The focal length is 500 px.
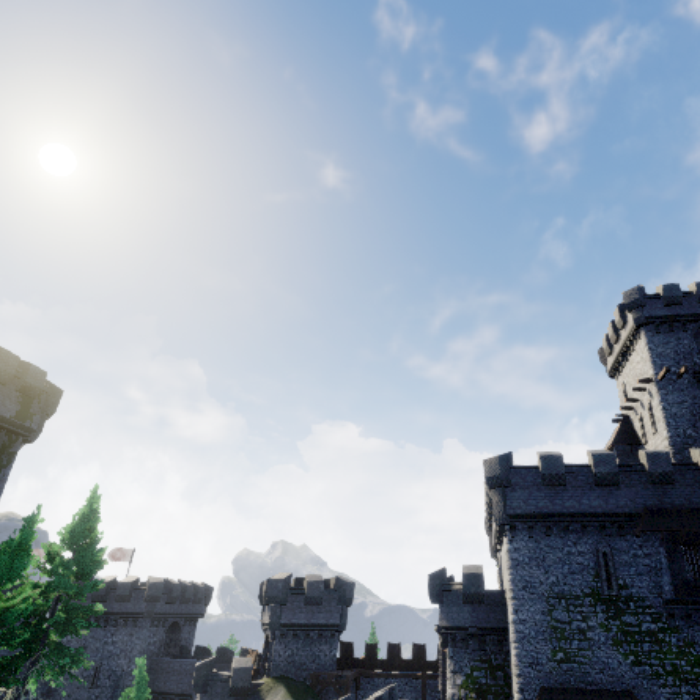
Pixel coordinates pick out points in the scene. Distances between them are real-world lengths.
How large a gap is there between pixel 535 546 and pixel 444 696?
44.0ft

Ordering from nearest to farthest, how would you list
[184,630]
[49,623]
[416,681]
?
[49,623] → [416,681] → [184,630]

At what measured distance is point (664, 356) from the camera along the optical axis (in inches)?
1417

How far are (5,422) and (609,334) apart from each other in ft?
150

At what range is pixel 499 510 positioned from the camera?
28.4m

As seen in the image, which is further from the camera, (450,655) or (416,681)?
(416,681)

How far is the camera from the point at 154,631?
51231 mm

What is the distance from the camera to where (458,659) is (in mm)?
30954

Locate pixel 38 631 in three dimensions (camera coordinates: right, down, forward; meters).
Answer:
(-15.67, 14.53, 27.78)

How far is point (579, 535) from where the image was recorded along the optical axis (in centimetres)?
2707

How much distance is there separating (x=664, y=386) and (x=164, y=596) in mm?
49982

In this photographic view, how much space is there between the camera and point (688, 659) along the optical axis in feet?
76.0

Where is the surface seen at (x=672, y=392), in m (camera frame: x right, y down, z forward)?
(24.06, 3.21, 34.60)

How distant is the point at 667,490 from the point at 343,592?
26.2 m

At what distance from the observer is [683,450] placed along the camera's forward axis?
1283 inches

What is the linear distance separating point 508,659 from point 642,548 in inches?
422

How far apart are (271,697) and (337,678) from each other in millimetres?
6365

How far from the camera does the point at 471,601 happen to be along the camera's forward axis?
30565 mm

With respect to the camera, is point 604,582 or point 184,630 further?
point 184,630

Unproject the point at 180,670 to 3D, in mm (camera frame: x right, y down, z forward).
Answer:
(-15214, 29754, 48300)

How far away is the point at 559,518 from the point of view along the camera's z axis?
27.5 metres

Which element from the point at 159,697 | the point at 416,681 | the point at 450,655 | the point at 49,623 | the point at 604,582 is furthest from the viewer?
the point at 159,697

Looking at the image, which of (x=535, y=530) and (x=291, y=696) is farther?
(x=291, y=696)
